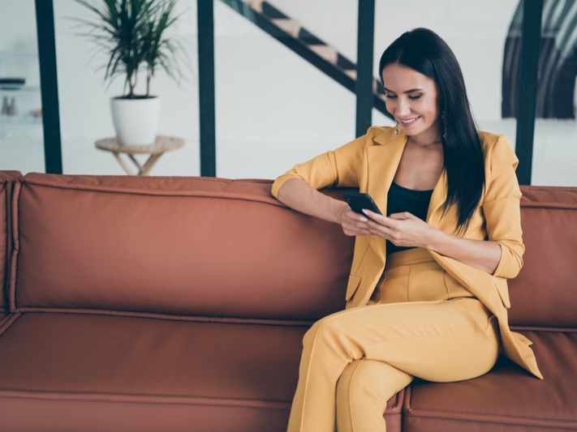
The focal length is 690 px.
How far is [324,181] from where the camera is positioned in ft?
6.62

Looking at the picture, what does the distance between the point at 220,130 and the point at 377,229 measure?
2405 millimetres

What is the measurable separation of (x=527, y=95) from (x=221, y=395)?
2.67 meters

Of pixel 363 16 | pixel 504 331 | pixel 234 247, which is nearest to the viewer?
pixel 504 331

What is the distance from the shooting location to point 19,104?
12.9ft

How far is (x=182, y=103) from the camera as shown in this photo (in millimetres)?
3933

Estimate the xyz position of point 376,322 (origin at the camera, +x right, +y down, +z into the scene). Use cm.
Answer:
(20, 25, 158)

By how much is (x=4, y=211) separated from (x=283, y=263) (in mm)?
848

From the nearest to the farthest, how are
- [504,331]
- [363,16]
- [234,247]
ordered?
[504,331] → [234,247] → [363,16]

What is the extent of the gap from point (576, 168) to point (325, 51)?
4.94ft

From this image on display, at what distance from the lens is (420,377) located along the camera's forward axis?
1611 mm

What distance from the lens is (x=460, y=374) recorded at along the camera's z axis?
5.30 feet

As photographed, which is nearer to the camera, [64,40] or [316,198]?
[316,198]

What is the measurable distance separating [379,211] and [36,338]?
0.97m

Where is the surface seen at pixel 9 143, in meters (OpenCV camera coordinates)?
(-1.63, -0.43, 4.02)

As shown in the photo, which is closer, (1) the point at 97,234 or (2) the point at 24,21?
(1) the point at 97,234

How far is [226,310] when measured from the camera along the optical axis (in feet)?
6.53

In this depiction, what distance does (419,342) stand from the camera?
5.19 ft

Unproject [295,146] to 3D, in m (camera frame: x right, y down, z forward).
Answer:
(0.04, -0.40, 3.91)

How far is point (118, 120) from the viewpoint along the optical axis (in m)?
3.83

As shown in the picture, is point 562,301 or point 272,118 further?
point 272,118

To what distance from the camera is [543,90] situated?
3628mm

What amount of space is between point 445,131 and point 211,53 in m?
2.28
